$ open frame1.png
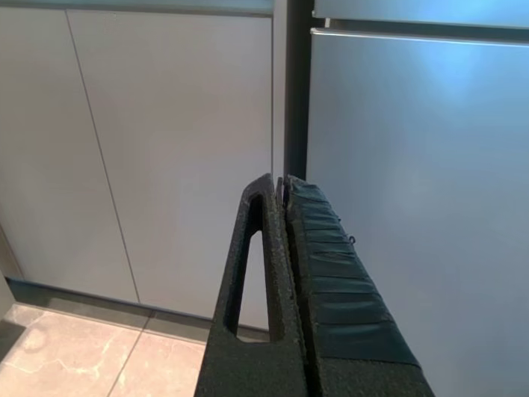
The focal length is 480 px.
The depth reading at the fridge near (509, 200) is 628 mm.
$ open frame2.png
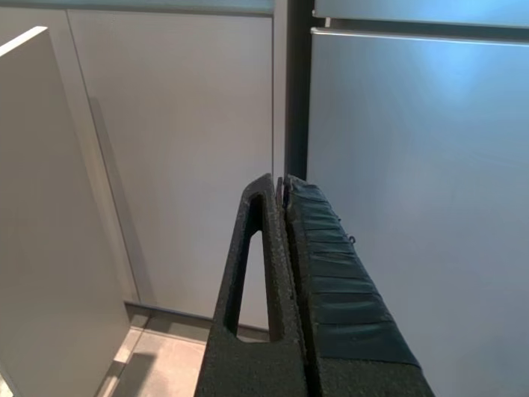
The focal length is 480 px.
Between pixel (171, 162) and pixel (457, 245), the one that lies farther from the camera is pixel (171, 162).
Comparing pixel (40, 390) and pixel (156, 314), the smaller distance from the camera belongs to pixel (40, 390).
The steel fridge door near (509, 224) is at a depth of 646 mm.
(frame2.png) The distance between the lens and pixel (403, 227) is 690 mm.
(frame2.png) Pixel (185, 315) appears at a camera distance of 1147 mm.
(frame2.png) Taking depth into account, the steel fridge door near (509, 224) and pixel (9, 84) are 679 mm apart.
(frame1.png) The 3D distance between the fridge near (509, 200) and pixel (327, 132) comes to 249 mm.
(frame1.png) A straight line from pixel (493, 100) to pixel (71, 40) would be 595 mm long.
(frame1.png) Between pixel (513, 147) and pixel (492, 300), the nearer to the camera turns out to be pixel (513, 147).
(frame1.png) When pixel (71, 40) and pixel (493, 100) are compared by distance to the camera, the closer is pixel (493, 100).
